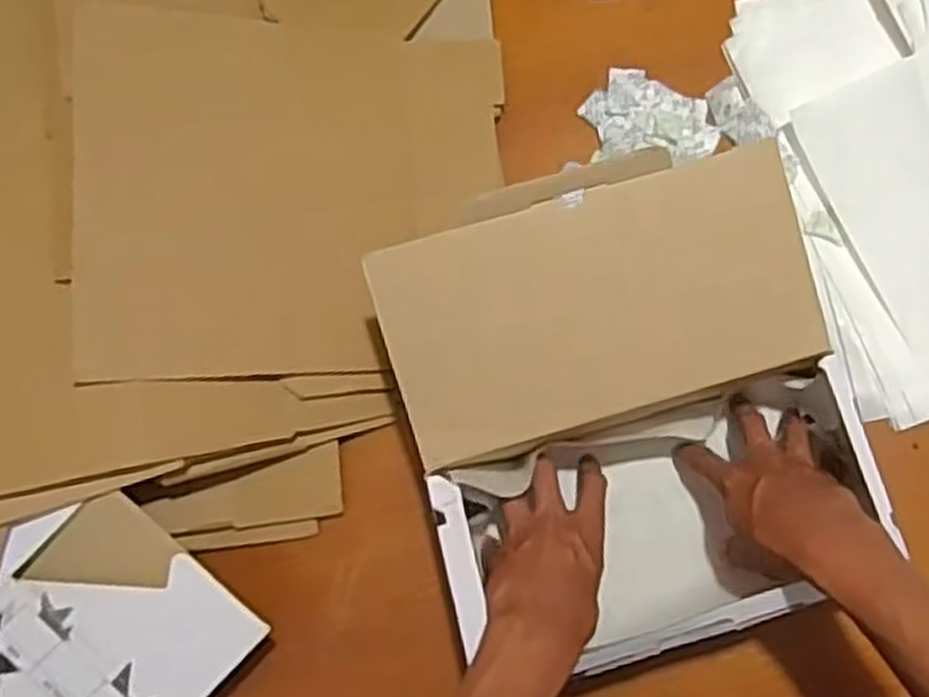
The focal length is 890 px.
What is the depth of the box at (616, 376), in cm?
61.3
